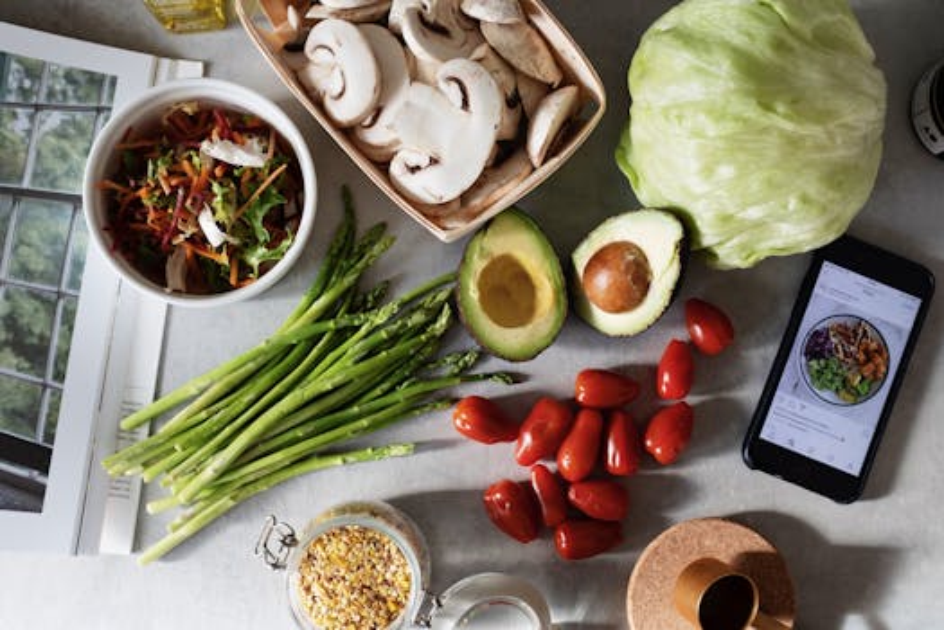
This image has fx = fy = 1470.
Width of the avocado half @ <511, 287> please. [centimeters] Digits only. 5.8
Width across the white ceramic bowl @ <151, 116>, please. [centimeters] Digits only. 12.2
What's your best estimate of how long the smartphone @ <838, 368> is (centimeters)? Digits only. 14.2
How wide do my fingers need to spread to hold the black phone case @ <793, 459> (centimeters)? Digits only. 7.1
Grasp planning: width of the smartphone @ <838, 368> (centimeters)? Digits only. 7.1
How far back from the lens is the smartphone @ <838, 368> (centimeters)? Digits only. 84.0
